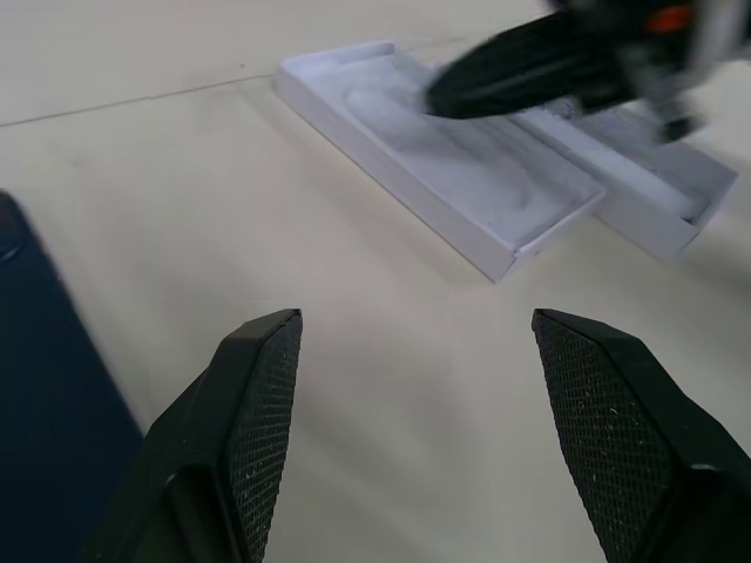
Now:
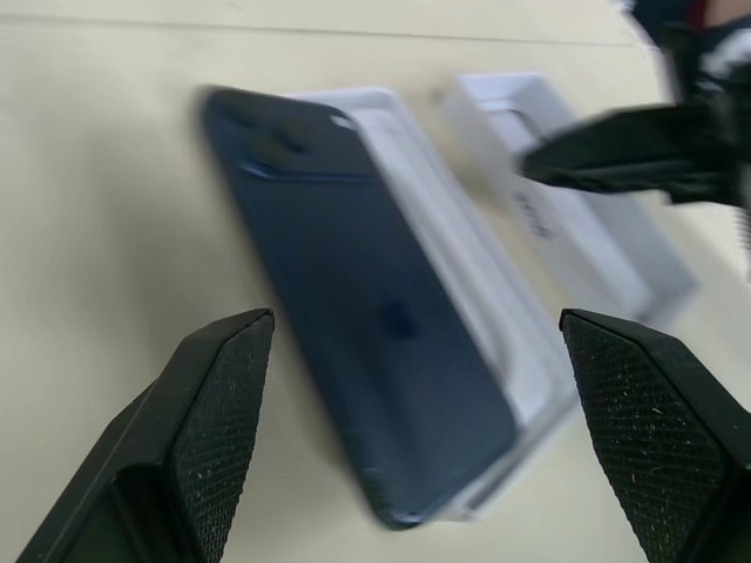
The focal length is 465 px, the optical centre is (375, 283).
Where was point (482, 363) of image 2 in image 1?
moved
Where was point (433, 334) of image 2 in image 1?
moved
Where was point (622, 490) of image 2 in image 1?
on the gripper
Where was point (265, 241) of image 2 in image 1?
moved
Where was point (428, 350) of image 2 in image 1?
moved
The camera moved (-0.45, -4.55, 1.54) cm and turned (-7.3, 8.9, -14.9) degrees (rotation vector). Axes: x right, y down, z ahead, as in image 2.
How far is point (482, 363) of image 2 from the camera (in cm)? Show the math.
Same point in image 1: it moved, so can't triangulate
Depth by eye ≈ 17.8 cm
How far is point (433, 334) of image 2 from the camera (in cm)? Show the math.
Same point in image 1: it moved, so can't triangulate
Depth by eye ≈ 17.1 cm
